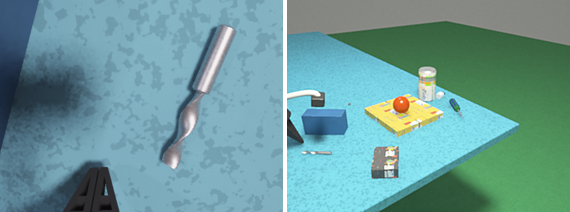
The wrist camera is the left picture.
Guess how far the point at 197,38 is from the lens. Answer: 13.0 centimeters.
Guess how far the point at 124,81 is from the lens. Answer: 13.6 centimeters.
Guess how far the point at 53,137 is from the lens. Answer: 14.3 centimeters.
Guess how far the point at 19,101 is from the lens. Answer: 14.0 centimeters.
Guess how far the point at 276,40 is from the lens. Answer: 12.8 centimeters.
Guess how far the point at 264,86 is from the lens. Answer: 13.3 centimeters.
